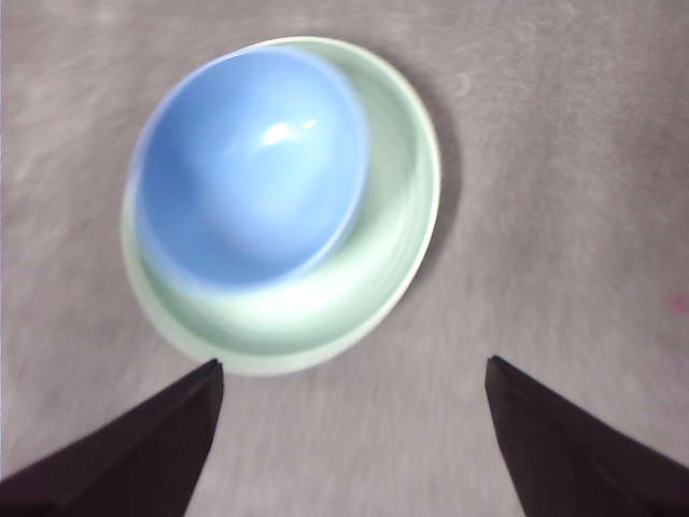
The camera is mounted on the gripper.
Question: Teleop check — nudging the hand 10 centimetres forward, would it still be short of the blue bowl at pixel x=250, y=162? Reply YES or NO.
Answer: YES

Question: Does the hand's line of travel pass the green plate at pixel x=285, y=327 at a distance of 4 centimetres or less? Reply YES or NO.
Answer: NO

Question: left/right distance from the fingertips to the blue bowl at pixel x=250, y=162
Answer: About 7.0 centimetres to the left.

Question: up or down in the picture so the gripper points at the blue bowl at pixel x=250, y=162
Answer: Up, in the camera frame.

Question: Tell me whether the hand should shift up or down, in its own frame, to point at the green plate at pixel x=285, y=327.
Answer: Shift down.

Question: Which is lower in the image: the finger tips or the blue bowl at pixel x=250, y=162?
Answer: The finger tips are lower in the image.

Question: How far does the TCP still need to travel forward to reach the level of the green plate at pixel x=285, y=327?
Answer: 15.4 centimetres from the fingertips.

